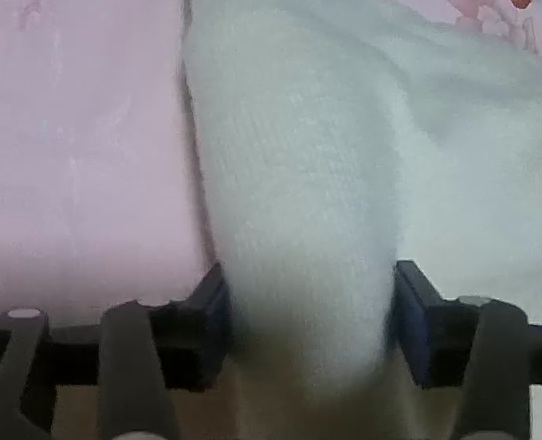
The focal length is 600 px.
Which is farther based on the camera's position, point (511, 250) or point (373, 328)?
point (511, 250)

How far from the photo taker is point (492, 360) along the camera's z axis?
85mm

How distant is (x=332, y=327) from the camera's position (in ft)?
0.45

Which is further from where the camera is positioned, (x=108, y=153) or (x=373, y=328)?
(x=108, y=153)

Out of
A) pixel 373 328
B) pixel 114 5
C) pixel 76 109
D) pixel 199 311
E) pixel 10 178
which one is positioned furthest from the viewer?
pixel 114 5

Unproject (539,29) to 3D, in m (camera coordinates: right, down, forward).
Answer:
(0.157, -0.109, 0.309)

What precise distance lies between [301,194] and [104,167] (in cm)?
6.4

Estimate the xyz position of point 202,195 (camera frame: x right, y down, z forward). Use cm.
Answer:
(-2.1, -0.7, 18.2)

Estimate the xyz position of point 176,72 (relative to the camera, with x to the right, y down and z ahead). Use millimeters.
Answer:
(-34, -52, 203)

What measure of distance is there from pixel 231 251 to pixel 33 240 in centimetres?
5.6

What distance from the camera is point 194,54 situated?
18.5 cm

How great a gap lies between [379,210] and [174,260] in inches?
2.33

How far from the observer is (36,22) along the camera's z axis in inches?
7.52

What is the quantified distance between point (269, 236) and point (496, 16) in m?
0.23

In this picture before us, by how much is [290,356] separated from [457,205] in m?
0.08

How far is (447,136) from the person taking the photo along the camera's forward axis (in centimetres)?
19.0

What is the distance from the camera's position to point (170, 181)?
0.592 feet

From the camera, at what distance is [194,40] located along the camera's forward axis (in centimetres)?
18.9

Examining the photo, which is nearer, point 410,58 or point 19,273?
point 19,273

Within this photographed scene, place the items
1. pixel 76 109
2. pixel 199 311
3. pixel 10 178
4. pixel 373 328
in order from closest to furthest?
pixel 199 311 → pixel 373 328 → pixel 10 178 → pixel 76 109

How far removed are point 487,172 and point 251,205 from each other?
0.09 metres

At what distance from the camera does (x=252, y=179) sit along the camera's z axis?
6.08 inches

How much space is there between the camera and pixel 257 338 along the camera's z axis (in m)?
0.14
